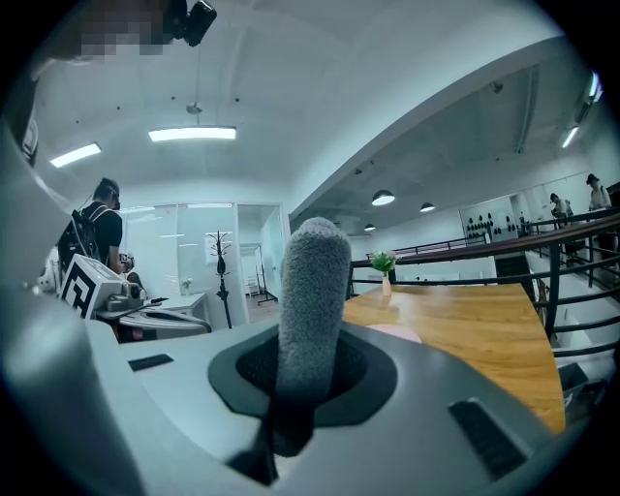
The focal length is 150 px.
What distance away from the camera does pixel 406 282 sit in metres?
1.101

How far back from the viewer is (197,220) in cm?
229.6

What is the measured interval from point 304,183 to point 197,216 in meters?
2.131

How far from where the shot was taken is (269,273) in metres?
4.309

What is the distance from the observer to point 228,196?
2606 mm

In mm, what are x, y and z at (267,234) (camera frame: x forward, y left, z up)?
(4068, 1195, 286)

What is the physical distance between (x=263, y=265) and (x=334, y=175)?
12.465 ft

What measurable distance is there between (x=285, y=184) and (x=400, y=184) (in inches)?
142.32

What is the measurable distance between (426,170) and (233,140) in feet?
16.155

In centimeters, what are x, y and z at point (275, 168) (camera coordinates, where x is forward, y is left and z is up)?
(318.5, 80.9, 183.1)

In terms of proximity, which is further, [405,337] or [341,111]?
[341,111]

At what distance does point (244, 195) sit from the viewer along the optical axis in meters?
2.771

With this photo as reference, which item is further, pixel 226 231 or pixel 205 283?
pixel 226 231

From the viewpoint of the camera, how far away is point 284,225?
317.4 cm

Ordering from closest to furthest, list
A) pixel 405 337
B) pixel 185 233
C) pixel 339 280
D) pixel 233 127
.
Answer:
pixel 339 280
pixel 405 337
pixel 233 127
pixel 185 233

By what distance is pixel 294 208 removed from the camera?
118.97 inches

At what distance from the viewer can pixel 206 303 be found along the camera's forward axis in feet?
7.143

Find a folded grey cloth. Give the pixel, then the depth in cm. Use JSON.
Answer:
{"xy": [312, 291], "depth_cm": 6.8}
